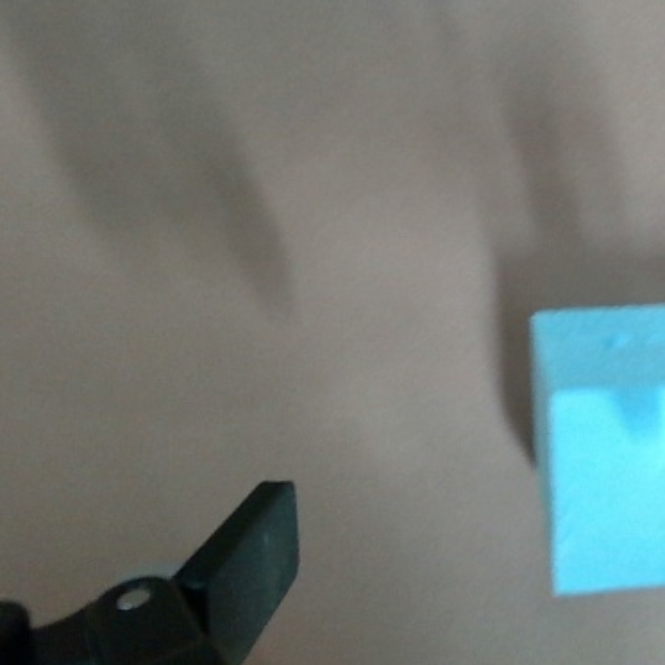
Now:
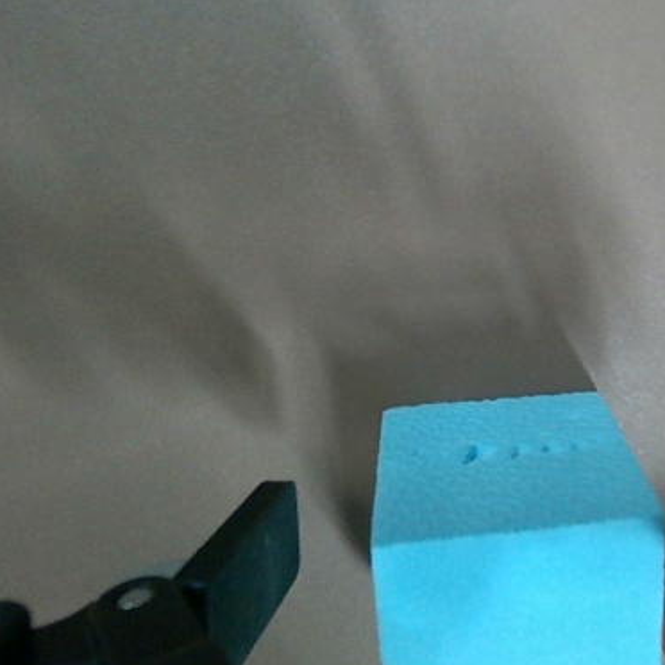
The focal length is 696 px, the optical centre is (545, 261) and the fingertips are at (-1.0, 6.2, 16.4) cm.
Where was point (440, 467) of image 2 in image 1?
[586, 350]
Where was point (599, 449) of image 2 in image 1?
out of view
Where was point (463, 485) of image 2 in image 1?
[606, 360]
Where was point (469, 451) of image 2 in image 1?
[607, 340]
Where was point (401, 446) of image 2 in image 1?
[550, 337]
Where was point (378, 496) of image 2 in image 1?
[536, 370]
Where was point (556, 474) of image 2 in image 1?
out of view
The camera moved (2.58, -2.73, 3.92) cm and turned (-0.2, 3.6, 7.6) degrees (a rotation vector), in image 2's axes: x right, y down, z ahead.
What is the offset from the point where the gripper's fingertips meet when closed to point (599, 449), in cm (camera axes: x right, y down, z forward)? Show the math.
Match in image 1: out of view, so can't triangulate
Depth by eye ≈ 16.2 cm
Right of the camera = (x − centre x) × depth ÷ focal length = (599 − 545) × 16.2 ÷ 696 = 1.3 cm
Down from the camera = (y − centre y) × depth ÷ focal length = (449 − 261) × 16.2 ÷ 696 = 4.4 cm
From the fingertips = (right, down, depth) − fingertips = (1.3, 4.4, 16.2) − (-1.0, 6.2, 16.4) = (2.3, -1.8, -0.2) cm
Between the fingers? maybe
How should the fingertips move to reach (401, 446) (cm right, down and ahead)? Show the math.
Match in image 1: (550, 337)
Lens distortion: small
Without the rotation = (550, 337) rotated by (0.2, -3.6, -7.6) degrees = (516, 336)
Parallax in x = 516 − 401 = 115 px
Pixels from centre = 516 − 545 = -29 px
Depth = (focal length × move right − pixels from centre × move ahead) ÷ parallax = (696 × 2.58 − (-29) × 3.92) ÷ 115 = (1795.68 − (-113.68)) ÷ 115 = 1909.36 ÷ 115 = 16.6 cm
Right of the camera = (x − centre x) × depth ÷ focal length = (401 − 545) × 16.6 ÷ 696 = -3.4 cm
Down from the camera = (y − centre y) × depth ÷ focal length = (446 − 261) × 16.6 ÷ 696 = 4.4 cm
From the fingertips = (right, down, depth) − fingertips = (-3.4, 4.4, 16.6) − (-1.0, 6.2, 16.4) = (-2.4, -1.8, 0.2) cm
Between the fingers? no
